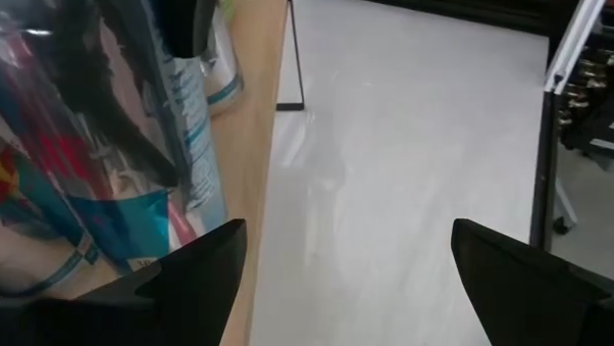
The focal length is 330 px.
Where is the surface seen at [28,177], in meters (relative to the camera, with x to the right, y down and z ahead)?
(-0.104, 0.002, 0.125)

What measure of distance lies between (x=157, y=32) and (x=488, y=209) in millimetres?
332

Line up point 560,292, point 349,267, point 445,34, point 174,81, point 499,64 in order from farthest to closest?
point 445,34
point 499,64
point 349,267
point 174,81
point 560,292

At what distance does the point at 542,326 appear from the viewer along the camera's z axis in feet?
0.22

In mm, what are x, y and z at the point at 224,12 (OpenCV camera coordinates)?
(-61, -120, 249)

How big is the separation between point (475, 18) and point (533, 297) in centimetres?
50.9

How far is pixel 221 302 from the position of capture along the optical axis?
0.287 feet

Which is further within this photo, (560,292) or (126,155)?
(126,155)

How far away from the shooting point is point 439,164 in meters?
0.35

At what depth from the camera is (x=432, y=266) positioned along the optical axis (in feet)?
0.97

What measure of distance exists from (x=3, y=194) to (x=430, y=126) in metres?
0.37

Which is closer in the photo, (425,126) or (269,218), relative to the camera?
(269,218)

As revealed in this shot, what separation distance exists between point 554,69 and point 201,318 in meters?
0.48

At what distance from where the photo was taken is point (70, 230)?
0.15 m

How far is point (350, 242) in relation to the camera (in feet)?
1.03

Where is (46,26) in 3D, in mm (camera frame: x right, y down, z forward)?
(-54, -30, 69)

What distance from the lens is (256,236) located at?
170 mm

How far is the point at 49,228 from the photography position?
0.445ft

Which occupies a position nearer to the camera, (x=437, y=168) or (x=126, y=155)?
(x=126, y=155)

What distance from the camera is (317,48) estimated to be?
1.517 ft

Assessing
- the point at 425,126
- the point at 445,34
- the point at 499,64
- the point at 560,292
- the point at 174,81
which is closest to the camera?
the point at 560,292

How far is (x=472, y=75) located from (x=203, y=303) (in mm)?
443

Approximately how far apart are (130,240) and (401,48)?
0.44 metres
